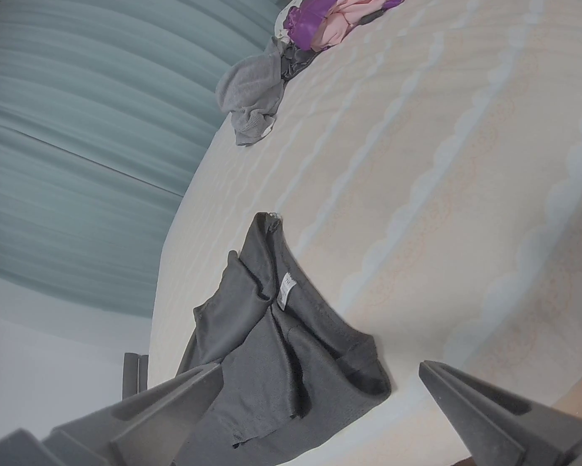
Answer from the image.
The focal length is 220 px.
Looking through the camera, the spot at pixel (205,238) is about 49.2 centimeters away.
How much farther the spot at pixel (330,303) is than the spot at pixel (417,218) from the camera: 3.3 centimeters.
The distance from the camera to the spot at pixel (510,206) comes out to 7.9 centimeters.
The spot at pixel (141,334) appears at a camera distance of 202.7 centimeters.
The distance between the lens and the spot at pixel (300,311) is 16.8 centimeters.
